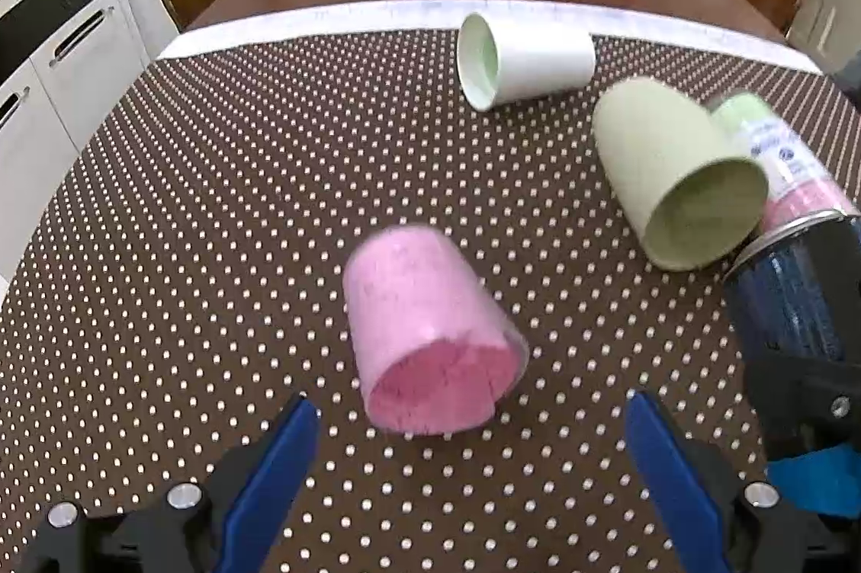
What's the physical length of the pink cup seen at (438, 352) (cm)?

It measures roughly 9.0 cm.

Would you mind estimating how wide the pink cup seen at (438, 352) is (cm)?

I'd estimate 5.9 cm.

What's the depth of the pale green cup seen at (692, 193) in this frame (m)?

0.256 m.

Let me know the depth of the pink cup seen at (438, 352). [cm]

It's roughly 16.4 cm from the lens.

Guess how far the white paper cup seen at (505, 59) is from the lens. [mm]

Around 285 mm.

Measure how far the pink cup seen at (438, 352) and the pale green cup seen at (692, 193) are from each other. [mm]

About 187 mm apart.

